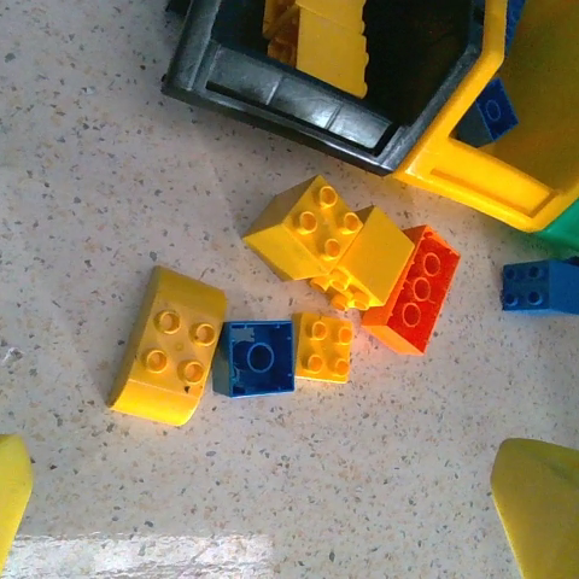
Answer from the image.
The yellow lego @ 174,337 lies roughly 4.0 in from the fingertips.
The small blue lego @ 255,355 lies roughly 4.4 in from the fingertips.
The yellow bin @ 565,72 lies roughly 12.4 in from the fingertips.
